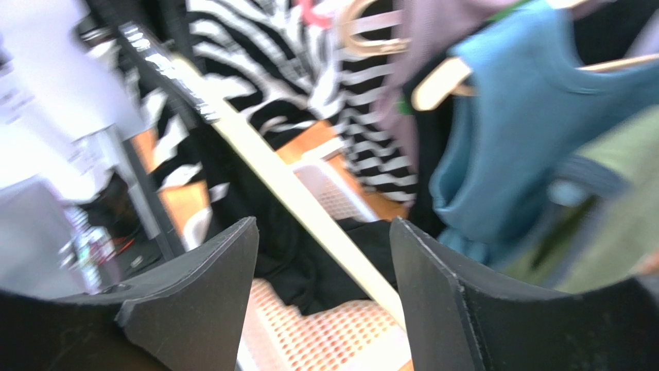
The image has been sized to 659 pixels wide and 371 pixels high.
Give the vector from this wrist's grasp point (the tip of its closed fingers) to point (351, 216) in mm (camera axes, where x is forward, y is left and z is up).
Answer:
(416, -45, -38)

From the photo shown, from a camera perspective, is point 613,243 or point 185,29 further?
point 613,243

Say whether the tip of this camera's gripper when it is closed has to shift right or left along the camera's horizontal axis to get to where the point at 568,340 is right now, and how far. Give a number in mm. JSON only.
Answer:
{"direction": "right", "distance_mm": 33}

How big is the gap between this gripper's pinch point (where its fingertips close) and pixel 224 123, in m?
0.091

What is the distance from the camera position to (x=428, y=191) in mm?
459

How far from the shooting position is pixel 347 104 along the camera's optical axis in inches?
19.66

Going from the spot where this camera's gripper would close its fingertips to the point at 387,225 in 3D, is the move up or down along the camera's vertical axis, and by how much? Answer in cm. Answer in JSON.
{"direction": "down", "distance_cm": 4.5}

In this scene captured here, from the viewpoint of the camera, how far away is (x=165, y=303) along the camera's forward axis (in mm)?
64

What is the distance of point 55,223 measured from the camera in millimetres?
647

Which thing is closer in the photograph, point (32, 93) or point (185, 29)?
point (185, 29)

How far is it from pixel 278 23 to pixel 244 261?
67.4cm

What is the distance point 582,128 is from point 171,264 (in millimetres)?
395

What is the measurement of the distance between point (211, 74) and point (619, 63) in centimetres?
61.2

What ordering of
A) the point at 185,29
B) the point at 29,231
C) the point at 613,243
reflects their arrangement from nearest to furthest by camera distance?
the point at 185,29 → the point at 613,243 → the point at 29,231

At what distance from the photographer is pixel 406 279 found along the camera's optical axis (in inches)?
4.61

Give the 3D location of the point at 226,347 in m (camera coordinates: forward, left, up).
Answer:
(0.102, 0.031, -0.050)

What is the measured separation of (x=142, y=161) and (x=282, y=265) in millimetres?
446

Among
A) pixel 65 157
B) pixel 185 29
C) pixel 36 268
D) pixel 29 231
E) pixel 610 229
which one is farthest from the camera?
pixel 29 231

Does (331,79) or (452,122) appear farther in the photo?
(331,79)

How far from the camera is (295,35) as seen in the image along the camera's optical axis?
701 mm

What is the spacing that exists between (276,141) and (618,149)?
0.633 metres

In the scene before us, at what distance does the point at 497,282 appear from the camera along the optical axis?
0.240 feet

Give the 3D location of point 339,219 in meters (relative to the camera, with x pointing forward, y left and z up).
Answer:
(0.583, -0.024, -0.062)

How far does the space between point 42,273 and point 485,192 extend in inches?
28.85

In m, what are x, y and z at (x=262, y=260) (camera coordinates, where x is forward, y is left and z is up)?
(0.526, 0.099, -0.122)

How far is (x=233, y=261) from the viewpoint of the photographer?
0.111 meters

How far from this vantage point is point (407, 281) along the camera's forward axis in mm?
117
